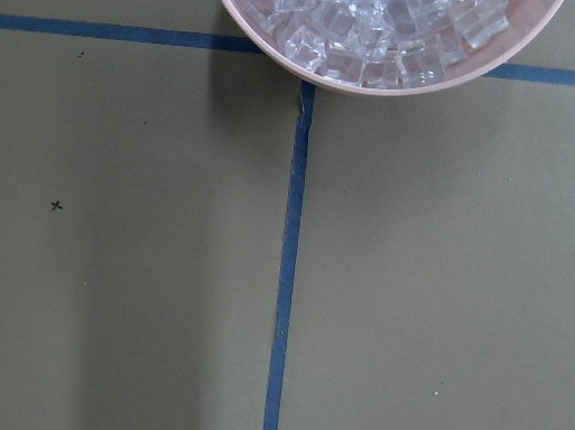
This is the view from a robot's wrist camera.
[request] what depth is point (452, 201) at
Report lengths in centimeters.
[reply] 36.7 centimeters
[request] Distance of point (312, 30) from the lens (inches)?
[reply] 12.0 inches
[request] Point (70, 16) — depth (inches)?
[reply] 14.1 inches
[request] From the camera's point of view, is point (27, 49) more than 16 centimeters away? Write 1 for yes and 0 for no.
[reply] 1
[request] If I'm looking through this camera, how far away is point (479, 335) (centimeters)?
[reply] 36.9 centimeters
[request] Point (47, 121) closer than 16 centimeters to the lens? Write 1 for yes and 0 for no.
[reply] 0
